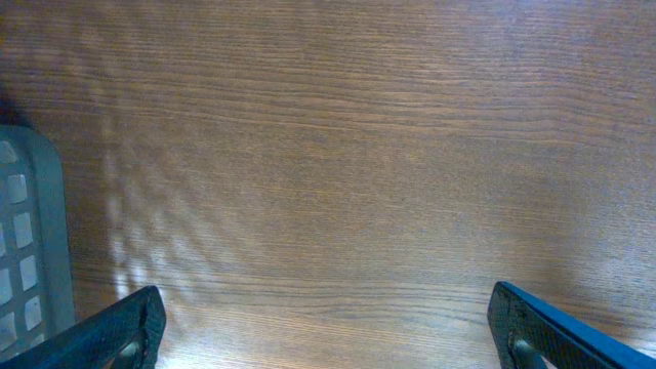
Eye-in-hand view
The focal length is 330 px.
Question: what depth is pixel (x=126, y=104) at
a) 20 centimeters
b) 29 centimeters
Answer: b) 29 centimeters

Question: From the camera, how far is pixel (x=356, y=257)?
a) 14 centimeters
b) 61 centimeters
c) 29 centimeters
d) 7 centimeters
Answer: c) 29 centimeters

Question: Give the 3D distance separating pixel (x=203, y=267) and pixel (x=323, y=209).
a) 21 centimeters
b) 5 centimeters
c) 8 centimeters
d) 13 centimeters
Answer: d) 13 centimeters

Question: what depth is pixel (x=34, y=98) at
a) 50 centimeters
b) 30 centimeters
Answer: b) 30 centimeters

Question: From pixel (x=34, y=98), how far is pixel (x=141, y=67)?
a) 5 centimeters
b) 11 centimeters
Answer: b) 11 centimeters

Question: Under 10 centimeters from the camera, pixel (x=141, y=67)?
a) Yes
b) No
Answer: b) No

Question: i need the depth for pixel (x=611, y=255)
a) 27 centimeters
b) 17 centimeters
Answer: a) 27 centimeters

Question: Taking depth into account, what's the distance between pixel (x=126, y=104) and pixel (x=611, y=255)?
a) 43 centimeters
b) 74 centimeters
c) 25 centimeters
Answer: a) 43 centimeters

